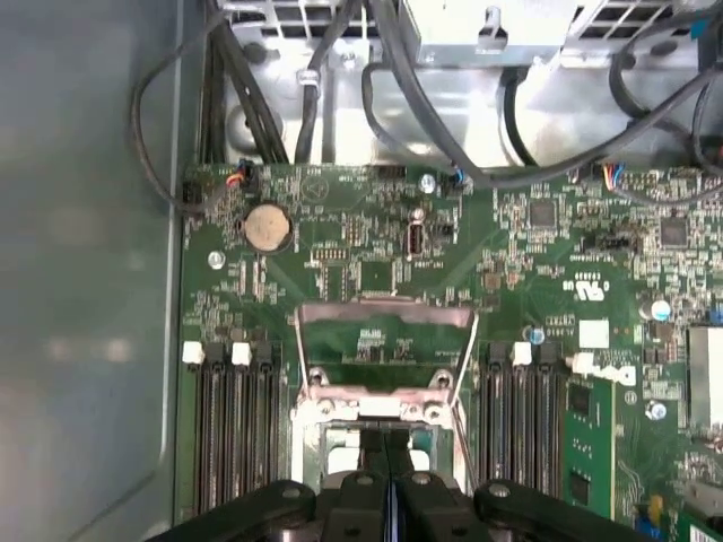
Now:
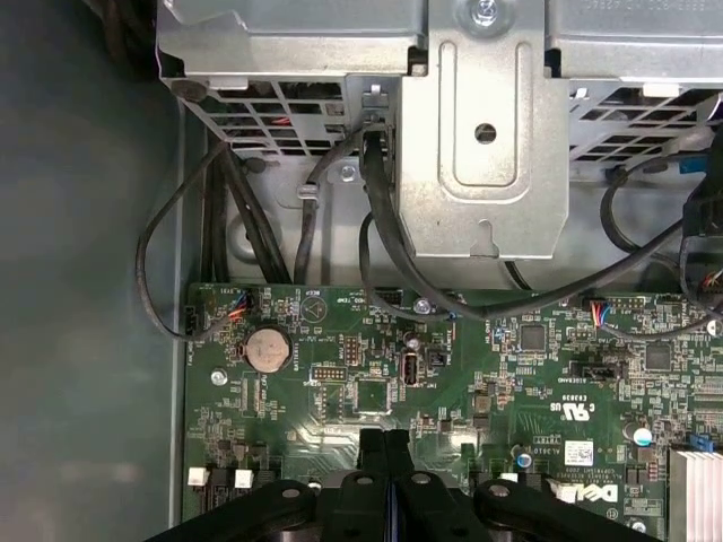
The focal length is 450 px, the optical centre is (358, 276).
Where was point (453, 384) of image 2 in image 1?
[461, 263]
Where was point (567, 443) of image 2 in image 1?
[581, 323]
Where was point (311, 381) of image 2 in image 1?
[312, 262]
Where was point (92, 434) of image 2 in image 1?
[80, 259]
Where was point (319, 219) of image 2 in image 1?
[320, 108]
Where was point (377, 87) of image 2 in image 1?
out of view
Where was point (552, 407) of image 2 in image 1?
[565, 285]
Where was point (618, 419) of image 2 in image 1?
[634, 298]
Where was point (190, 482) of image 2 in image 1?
[185, 360]
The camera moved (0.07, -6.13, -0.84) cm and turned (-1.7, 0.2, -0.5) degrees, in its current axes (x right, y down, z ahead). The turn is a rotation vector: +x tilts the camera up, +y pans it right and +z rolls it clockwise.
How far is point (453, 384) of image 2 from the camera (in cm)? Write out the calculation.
Match in image 1: (461, 263)
Lens distortion: small
With the camera's turn undone = (461, 263) rotated by (1.7, -0.2, 0.5) degrees = (460, 251)
Disparity in y = 251 - 384 = -133 px
Pixels from centre = 251 - 276 = -25 px
Depth = (focal length * move down - pixels from centre * move ahead) / disparity = (450 * (-6.13) - (-25) * (-0.84)) / (-133) = (-2758.5 - 21) / (-133) = -2779.5 / (-133) = 20.9 cm
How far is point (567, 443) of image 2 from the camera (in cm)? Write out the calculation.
Match in image 1: (581, 323)
Lens distortion: small
With the camera's turn undone = (581, 323) rotated by (1.7, -0.2, 0.5) degrees = (578, 311)
Disparity in y = 311 - 443 = -132 px
Pixels from centre = 311 - 276 = 35 px
Depth = (focal length * move down - pixels from centre * move ahead) / disparity = (450 * (-6.13) - 35 * (-0.84)) / (-132) = (-2758.5 - (-29.4)) / (-132) = -2729.1 / (-132) = 20.7 cm
